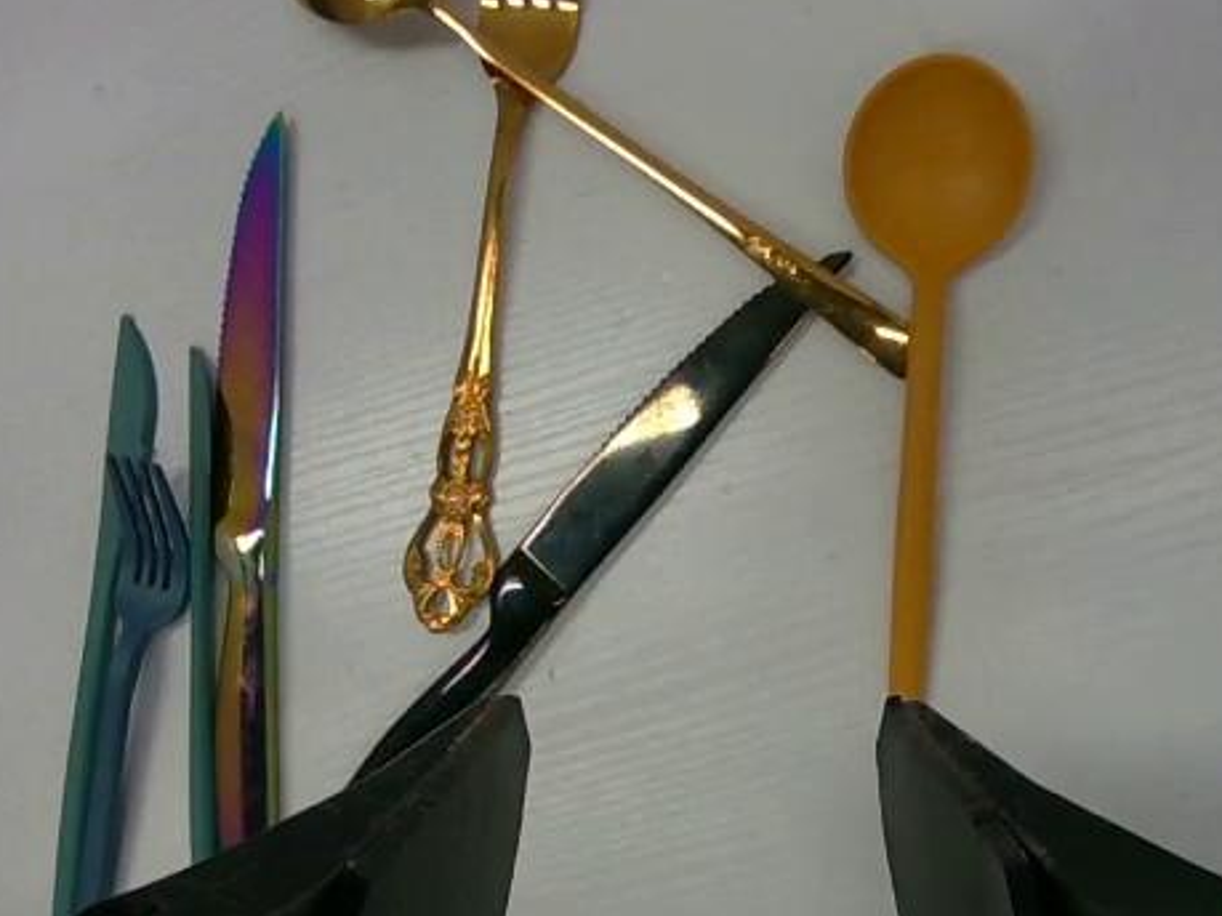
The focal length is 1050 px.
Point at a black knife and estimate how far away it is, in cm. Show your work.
Position in the image: (608, 499)
Endpoints: (545, 511), (604, 561)
Size in pixels = sqrt((604 - 545)**2 + (561 - 511)**2) = 77 px
True size ~ 1.9 cm
Distance = focal length * true size / size in pixels = 1050 * 1.9 / 77 = 25.9 cm
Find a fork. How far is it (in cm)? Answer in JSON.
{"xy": [531, 19], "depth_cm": 26.0}
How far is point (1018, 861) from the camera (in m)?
0.085
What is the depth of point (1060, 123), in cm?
23.2
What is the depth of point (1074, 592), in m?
0.231
